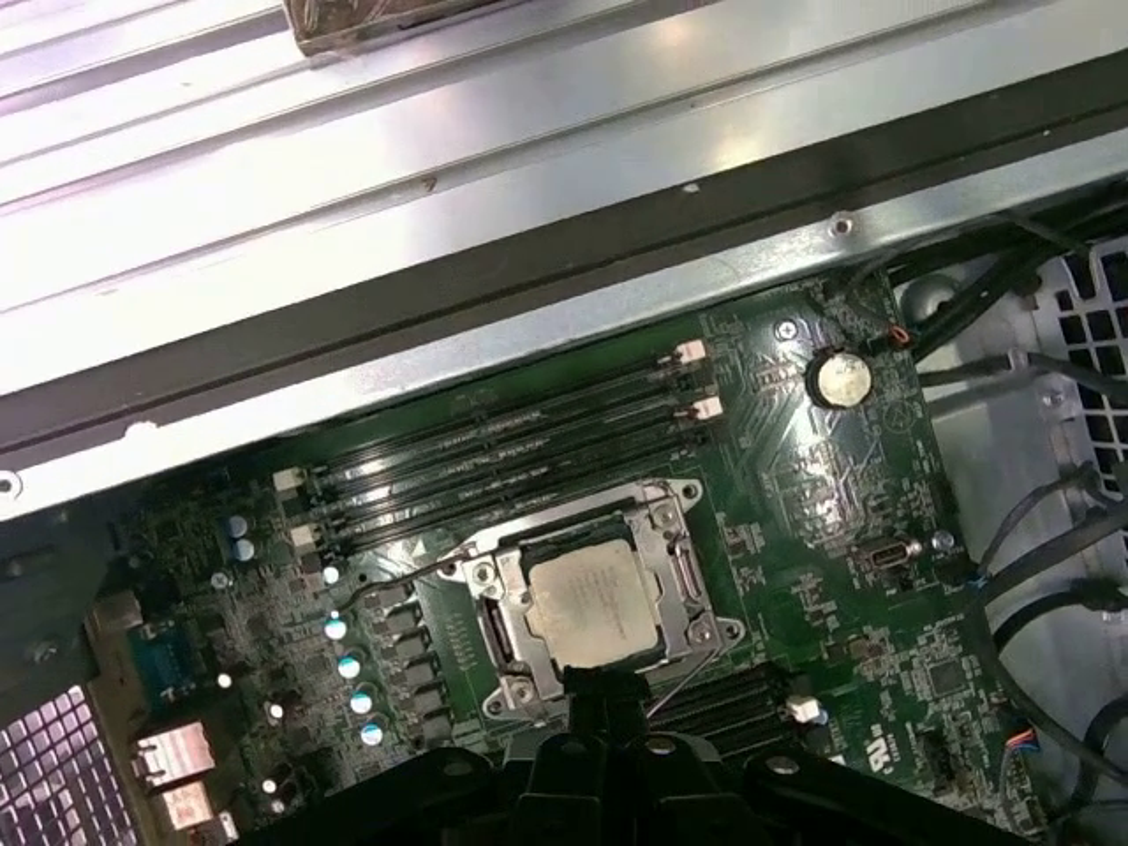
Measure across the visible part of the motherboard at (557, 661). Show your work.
Physical size ~ 31.0 cm
Edge pixels: (139, 784), (961, 543)
Size in pixels = sqrt((961 - 139)**2 + (784 - 543)**2) = 857 px
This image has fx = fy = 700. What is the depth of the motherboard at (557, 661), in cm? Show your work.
Depth = focal length * physical size / size in pixels = 700 * 31.0 / 857 = 25.3 cm
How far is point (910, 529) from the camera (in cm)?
26.9
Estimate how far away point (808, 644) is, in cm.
26.9
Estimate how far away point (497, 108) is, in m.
0.284
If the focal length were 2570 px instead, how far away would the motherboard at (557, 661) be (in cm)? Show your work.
Depth = focal length * physical size / size in pixels = 2570 * 31.0 / 857 = 93.0 cm
